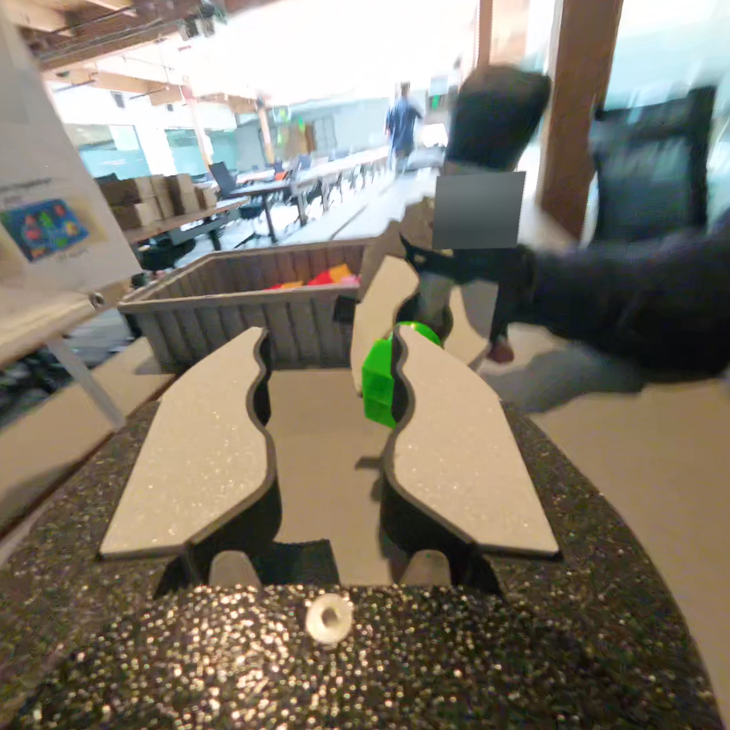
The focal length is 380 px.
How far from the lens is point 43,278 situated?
263 mm

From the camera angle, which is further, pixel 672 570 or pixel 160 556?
pixel 672 570

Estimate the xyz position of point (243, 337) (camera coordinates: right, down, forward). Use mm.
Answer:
(-38, -8, 114)

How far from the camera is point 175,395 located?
8.9 centimetres

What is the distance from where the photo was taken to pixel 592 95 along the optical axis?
1.423 metres

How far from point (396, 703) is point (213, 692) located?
0.068 feet

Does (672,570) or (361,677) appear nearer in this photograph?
(361,677)

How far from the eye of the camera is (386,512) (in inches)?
3.05

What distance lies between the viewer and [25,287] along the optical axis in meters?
0.253

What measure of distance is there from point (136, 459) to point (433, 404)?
0.217 ft

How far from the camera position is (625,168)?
1.080 metres

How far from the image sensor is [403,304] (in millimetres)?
231

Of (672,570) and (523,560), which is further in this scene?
(672,570)

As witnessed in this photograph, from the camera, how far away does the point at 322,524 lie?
274mm

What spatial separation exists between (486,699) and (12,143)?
1.253 ft

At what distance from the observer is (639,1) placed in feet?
10.559

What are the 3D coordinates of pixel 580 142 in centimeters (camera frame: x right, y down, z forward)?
(80.3, -83.8, 149.5)

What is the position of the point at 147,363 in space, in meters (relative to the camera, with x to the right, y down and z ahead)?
(-0.332, -0.001, 0.545)

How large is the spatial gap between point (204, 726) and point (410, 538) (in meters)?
0.043

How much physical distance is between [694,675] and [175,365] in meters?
0.571
